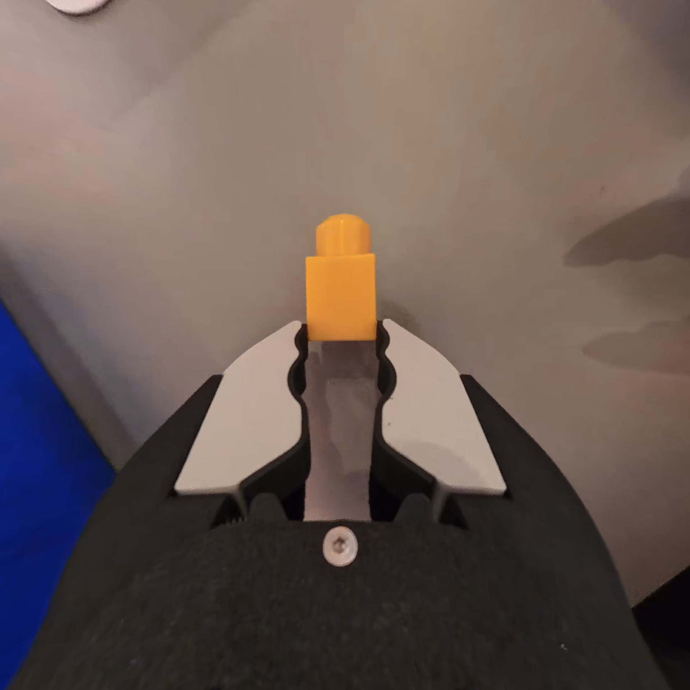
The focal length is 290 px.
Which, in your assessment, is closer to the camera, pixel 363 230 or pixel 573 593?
pixel 573 593

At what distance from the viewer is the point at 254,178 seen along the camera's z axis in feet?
0.596

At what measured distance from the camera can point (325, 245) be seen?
0.133m

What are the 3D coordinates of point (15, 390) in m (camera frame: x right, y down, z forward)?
(-0.184, 0.025, 0.162)

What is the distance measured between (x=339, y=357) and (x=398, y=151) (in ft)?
0.424

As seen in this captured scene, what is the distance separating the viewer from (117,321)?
0.612 feet

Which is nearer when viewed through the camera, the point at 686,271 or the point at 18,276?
the point at 686,271

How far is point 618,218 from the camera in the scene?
16.4 cm

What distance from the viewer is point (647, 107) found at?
0.163 metres

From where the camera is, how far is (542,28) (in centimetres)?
16.9

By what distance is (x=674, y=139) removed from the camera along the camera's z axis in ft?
0.531

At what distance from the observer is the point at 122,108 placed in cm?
18.9

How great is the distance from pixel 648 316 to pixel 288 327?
0.647 feet

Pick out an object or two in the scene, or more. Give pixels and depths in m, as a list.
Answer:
- orange block [340, 295]: 0.128 m

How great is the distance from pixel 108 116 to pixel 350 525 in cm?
27.7

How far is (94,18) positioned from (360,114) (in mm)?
192

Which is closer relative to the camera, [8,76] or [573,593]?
[573,593]

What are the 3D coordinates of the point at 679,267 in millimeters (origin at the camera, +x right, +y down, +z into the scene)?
(186, -43, 161)
